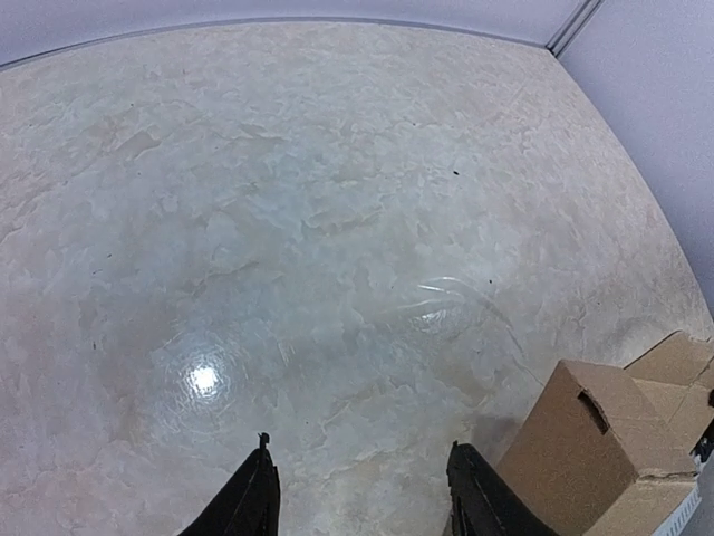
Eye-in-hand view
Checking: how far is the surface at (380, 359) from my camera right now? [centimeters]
30.6 centimeters

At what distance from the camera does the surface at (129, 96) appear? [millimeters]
338 millimeters

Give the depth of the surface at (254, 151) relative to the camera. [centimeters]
35.3 centimeters

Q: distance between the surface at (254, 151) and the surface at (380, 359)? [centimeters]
22.1 centimeters

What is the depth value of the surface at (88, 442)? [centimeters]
21.4 centimeters

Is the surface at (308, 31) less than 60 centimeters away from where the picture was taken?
Yes

